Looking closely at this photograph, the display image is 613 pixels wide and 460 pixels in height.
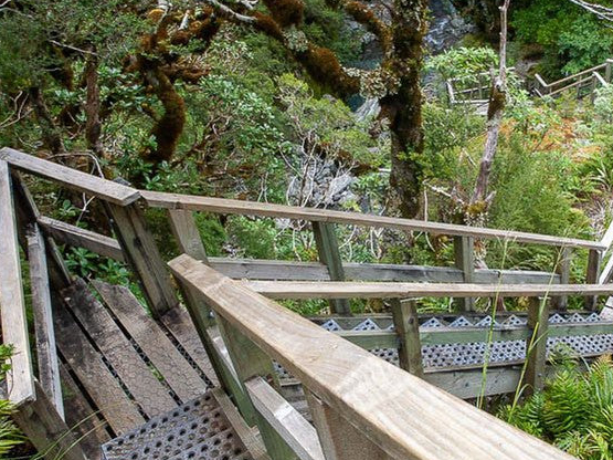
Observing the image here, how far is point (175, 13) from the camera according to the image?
7.80 m

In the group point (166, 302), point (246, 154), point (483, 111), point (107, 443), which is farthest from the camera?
point (483, 111)

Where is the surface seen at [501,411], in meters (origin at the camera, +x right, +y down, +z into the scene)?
(1.23, 1.14, 3.73)

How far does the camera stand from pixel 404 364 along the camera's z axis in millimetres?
3040

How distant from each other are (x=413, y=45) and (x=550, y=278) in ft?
9.89

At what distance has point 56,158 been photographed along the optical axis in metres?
6.01

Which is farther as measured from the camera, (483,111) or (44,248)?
(483,111)

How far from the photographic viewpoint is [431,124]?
34.4ft

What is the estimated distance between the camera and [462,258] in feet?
15.9

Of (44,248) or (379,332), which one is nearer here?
(379,332)

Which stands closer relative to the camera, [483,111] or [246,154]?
[246,154]

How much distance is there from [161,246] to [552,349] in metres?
3.65

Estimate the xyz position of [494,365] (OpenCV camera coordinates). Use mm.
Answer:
(1279, 913, 4039)

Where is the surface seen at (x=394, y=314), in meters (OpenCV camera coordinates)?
(0.47, 0.43, 3.11)

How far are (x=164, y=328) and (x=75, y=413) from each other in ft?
1.93

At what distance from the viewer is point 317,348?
1383 millimetres

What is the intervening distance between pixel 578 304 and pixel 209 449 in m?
5.33

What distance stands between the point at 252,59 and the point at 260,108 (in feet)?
14.0

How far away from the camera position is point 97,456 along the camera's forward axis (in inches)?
110

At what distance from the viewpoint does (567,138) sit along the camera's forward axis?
39.0ft

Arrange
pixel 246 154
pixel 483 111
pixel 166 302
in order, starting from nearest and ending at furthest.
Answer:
pixel 166 302, pixel 246 154, pixel 483 111

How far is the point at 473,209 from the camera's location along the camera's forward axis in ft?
25.6

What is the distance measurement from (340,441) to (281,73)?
11.7 m
